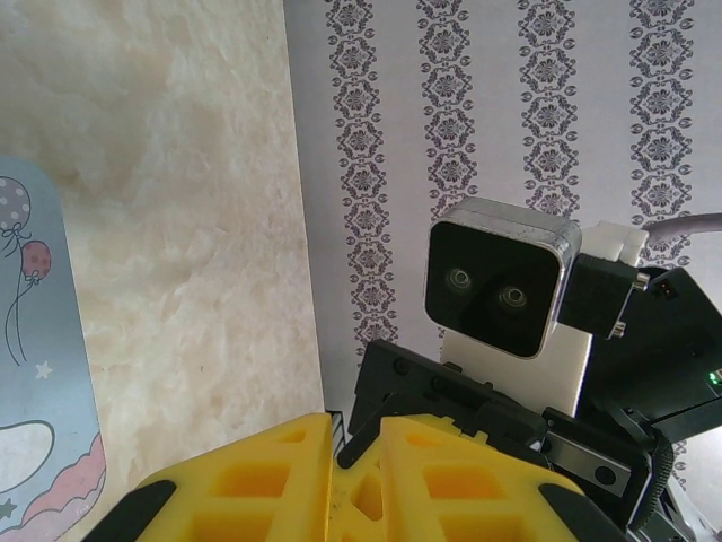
Point column 282, row 213 is how far from the camera? The camera sees point column 282, row 213 at a depth of 0.546 m.
Point column 589, row 436 is how far from the camera? The camera sees point column 589, row 436 at a depth of 0.147 m.
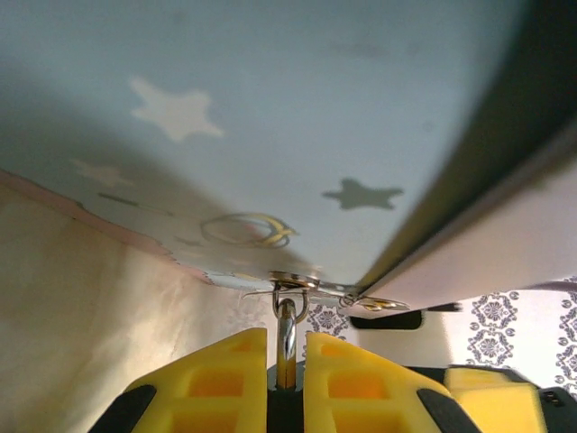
Point column 177, row 312 is how far from the camera? The camera sees point column 177, row 312 at a depth of 0.129 m.
Point column 563, row 368 is how far from the camera? The camera sees point column 563, row 368 at a depth of 0.555 m.
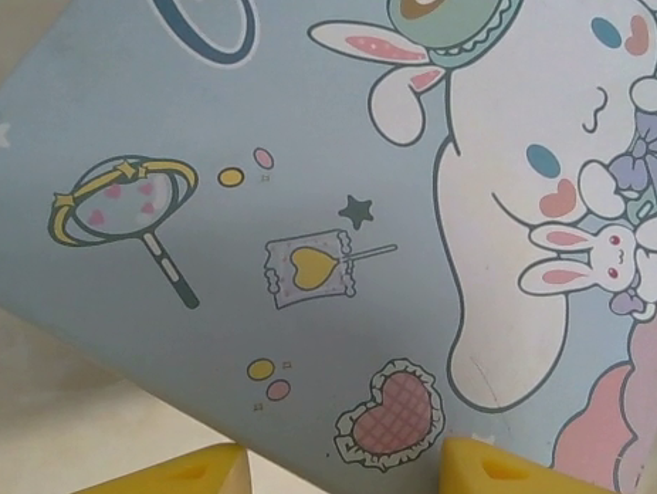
Point column 214, row 446 is how far from the camera? The camera sees point column 214, row 446 at a depth of 0.087 m.
Point column 596, row 110 is how far from the camera? The camera sees point column 596, row 110 at a depth of 0.118 m.
